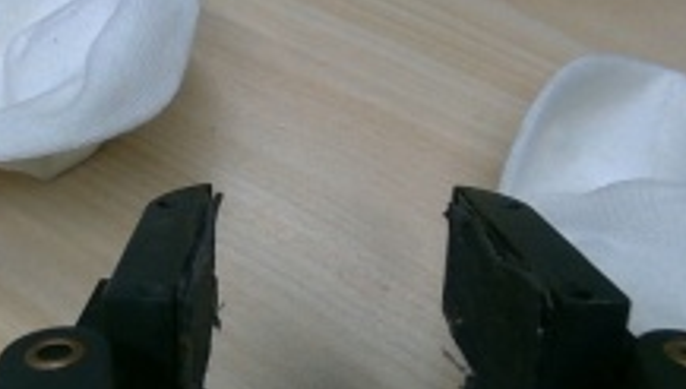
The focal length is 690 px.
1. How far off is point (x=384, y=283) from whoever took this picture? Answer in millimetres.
145 millimetres
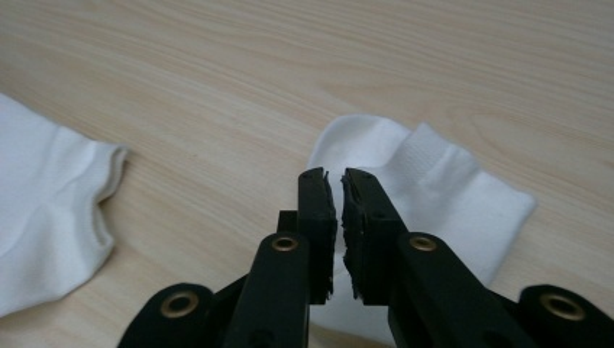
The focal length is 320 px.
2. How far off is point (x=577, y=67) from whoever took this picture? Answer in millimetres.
203 millimetres
